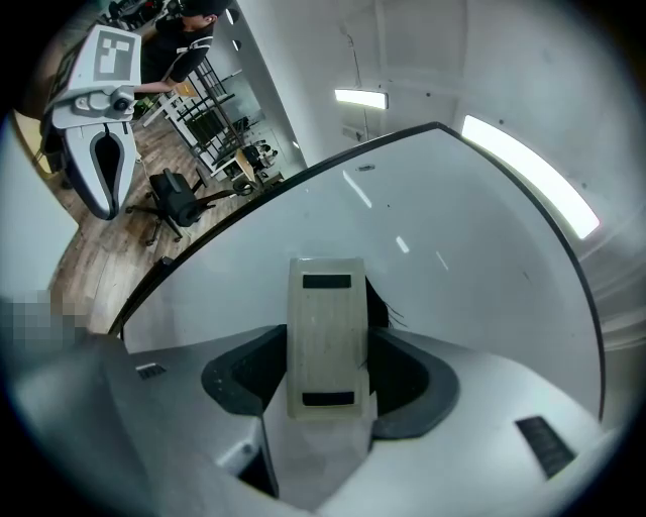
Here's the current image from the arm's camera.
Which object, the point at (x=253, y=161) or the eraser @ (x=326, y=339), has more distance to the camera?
The point at (x=253, y=161)
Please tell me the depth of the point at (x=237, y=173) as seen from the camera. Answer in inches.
Around 169.9 inches
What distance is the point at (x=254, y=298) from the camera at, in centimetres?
Around 14.9 centimetres
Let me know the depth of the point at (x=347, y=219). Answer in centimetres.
Around 16.3 centimetres
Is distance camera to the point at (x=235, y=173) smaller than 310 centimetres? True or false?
False
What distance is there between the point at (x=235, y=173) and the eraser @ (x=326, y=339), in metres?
Around 5.721 metres
